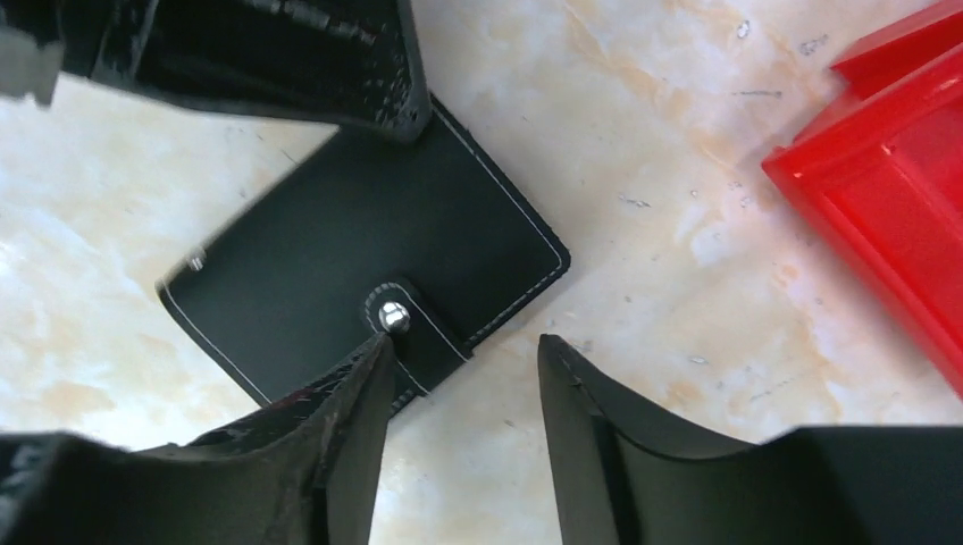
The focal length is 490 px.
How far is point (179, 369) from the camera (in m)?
0.167
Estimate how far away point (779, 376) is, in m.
0.180
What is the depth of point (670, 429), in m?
0.078
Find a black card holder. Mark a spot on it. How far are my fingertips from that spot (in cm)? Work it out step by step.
Where the fingertips would meet: at (468, 343), depth ≈ 14.9 cm
Black card holder: at (395, 221), depth ≈ 15.8 cm
Forward = object depth - fingertip depth = 15.8 - 14.9 = 0.9 cm
Right of the fingertips ≈ -2.4 cm
Down from the fingertips ≈ -3.8 cm
Straight-line distance = √(forward² + right² + down²) = √(0.9² + (-2.4)² + (-3.8)²) = 4.6 cm
